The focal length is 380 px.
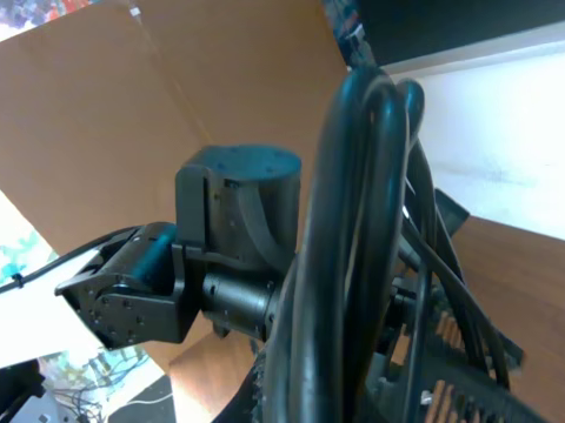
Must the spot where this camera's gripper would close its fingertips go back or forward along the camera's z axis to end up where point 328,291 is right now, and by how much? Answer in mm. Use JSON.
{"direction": "back", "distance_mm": 36}

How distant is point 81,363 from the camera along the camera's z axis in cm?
248.1

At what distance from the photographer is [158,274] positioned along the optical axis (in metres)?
0.24

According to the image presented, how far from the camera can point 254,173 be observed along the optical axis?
0.669ft

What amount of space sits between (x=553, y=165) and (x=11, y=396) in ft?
2.65

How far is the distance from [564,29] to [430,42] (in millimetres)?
318

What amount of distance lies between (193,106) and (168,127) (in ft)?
0.25

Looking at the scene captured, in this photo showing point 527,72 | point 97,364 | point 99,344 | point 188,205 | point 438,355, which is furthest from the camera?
point 97,364

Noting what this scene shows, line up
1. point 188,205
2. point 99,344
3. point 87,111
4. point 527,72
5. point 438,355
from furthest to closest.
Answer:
point 87,111
point 527,72
point 99,344
point 188,205
point 438,355

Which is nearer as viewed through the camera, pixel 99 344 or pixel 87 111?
pixel 99 344

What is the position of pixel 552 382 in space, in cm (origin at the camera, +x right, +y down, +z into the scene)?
(37.2, 23.6, 49.5)

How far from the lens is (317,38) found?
38.25 inches

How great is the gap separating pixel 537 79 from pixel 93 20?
835mm

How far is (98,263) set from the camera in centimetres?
25.5

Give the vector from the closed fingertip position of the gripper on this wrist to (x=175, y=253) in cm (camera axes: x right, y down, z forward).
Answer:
(-6.9, -1.0, 13.5)

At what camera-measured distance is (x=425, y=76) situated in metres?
0.79

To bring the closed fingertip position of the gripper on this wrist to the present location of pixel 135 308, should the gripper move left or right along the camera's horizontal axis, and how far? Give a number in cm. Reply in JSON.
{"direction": "left", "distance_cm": 9.2}

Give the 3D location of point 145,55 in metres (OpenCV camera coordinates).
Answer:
(-0.294, -0.337, 0.844)

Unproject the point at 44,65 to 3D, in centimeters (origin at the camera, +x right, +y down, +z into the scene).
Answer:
(-46.9, -29.0, 78.5)

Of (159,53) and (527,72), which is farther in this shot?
(159,53)

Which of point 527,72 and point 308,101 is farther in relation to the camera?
point 308,101

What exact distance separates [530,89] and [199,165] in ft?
2.01

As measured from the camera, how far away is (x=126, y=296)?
0.23 m

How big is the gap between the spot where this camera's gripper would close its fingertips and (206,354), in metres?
0.94

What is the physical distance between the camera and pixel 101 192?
0.87 metres

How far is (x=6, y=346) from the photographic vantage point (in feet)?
0.89

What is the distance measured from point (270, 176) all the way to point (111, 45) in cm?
78.2
